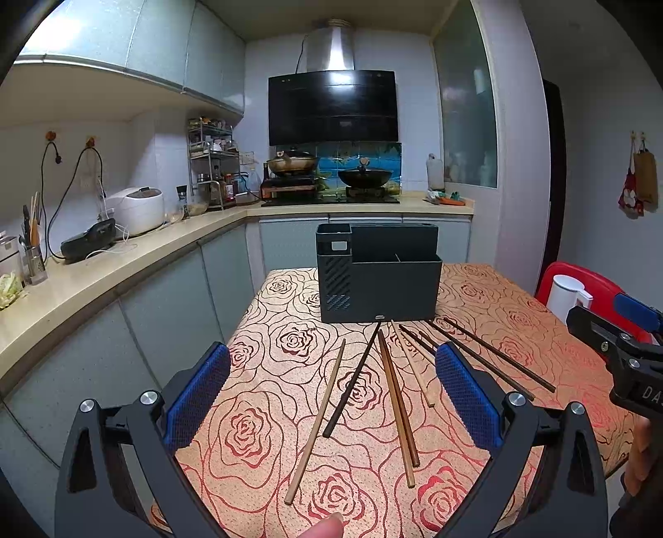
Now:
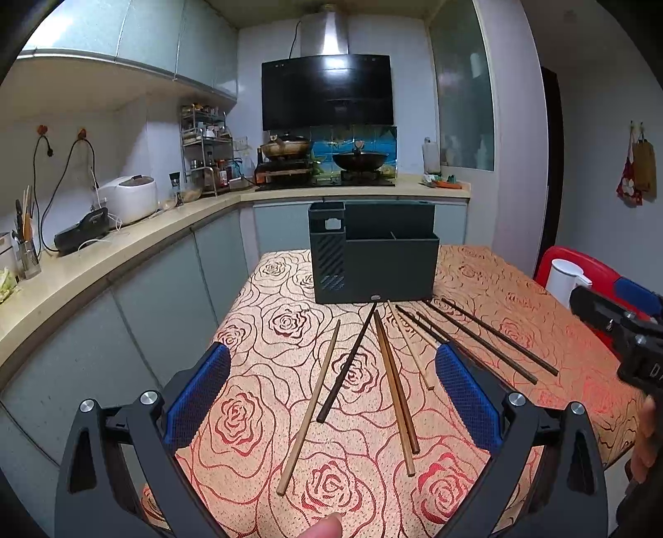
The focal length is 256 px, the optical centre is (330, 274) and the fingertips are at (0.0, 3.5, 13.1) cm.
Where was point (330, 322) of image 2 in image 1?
[336, 341]
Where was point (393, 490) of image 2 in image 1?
[394, 500]
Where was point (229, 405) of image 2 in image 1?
[238, 420]
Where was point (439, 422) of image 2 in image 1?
[438, 438]
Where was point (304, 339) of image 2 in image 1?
[310, 358]
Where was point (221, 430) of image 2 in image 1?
[231, 443]
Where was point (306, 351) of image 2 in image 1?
[313, 369]
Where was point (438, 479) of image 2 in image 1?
[437, 491]
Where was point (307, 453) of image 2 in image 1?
[313, 466]
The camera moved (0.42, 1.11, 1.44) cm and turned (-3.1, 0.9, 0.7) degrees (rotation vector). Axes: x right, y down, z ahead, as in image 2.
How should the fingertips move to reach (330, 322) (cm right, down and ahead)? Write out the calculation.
Match in image 1: (336, 341)
Lens distortion: small
Corrected for the turn = (336, 341) rotated by (3.1, -0.9, -0.7) degrees = (333, 326)
Shift in y = 326 - 322 = 4 px, too small to triangulate
Estimated depth ≈ 39.2 cm
Right of the camera = (x - centre x) * depth / focal length = (330 - 330) * 39.2 / 256 = 0.0 cm
Down from the camera = (y - centre y) * depth / focal length = (322 - 274) * 39.2 / 256 = 7.4 cm
Offset = (right, down, depth) - fingertips = (0.0, 7.4, 39.2) - (0.0, 3.5, 13.1) = (0.0, 3.9, 26.1) cm
Between the fingers? no
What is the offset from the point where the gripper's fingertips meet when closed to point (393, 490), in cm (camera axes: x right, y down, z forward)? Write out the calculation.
Match in image 1: (394, 500)
Lens distortion: too large to triangulate
Estimated depth ≈ 15.4 cm
Right of the camera ≈ 5.4 cm
Down from the camera ≈ 18.3 cm
Offset = (right, down, depth) - fingertips = (5.4, 18.3, 15.4) - (0.0, 3.5, 13.1) = (5.4, 14.8, 2.3) cm
Between the fingers? no
